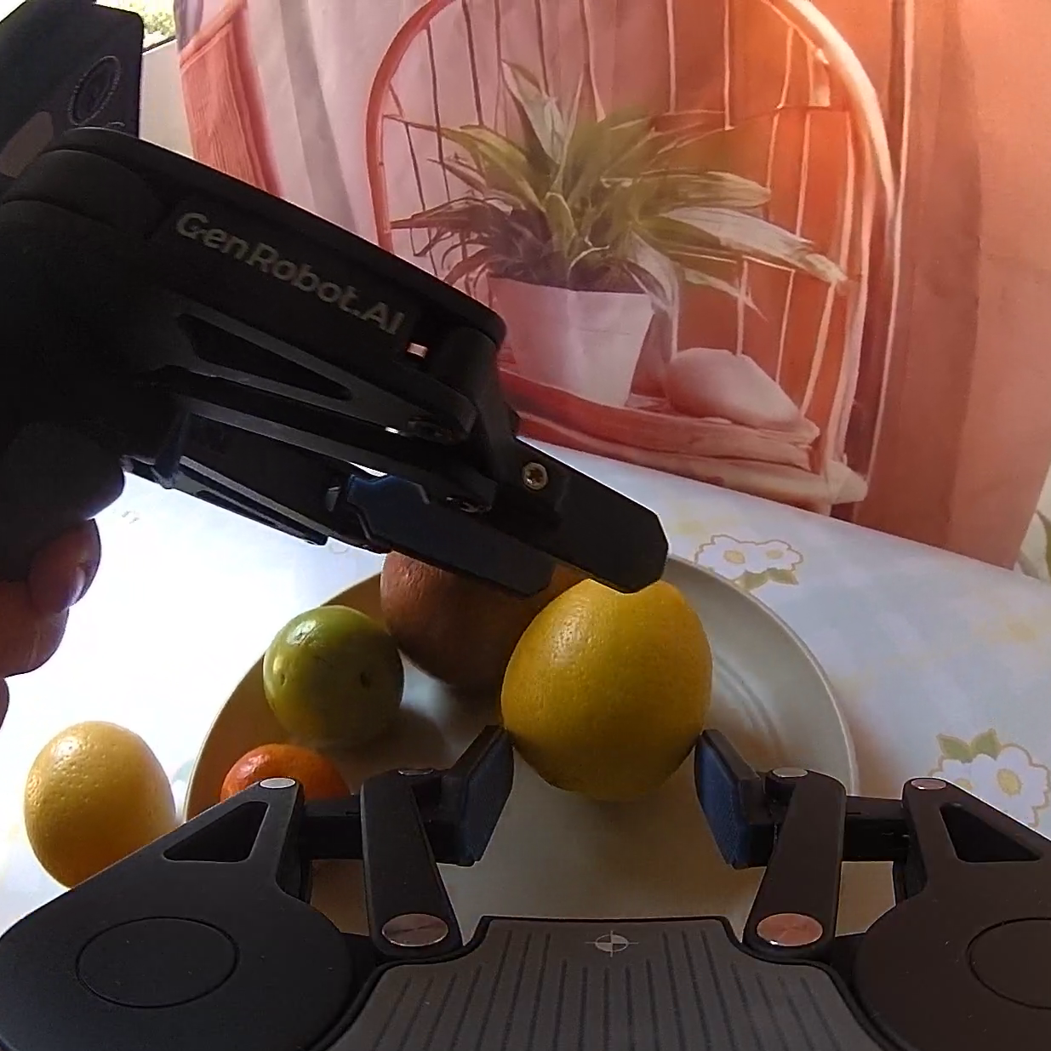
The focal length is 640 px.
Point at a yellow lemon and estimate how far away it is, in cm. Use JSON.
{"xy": [607, 685], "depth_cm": 12.9}
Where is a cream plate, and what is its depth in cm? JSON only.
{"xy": [564, 854], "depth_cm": 16.8}
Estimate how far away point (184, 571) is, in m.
0.294
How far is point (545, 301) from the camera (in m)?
0.413
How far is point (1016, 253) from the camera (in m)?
0.239
